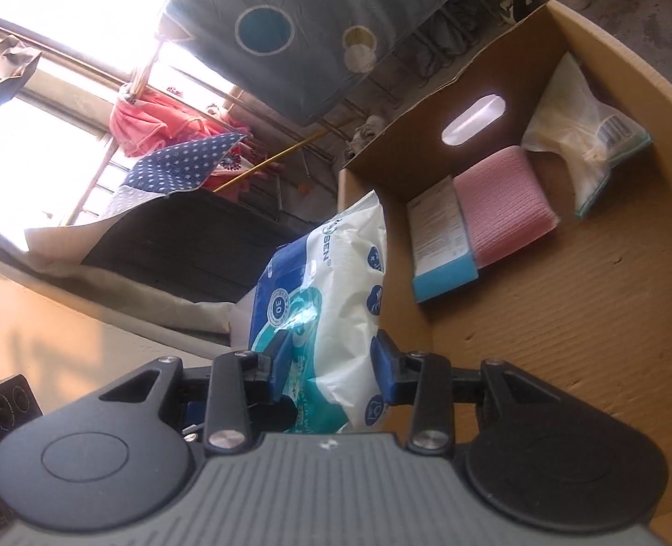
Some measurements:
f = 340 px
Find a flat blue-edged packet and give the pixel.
(440, 243)
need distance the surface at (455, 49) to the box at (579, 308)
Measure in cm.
115.6 centimeters
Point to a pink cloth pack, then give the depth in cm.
(505, 215), 29.3 centimeters
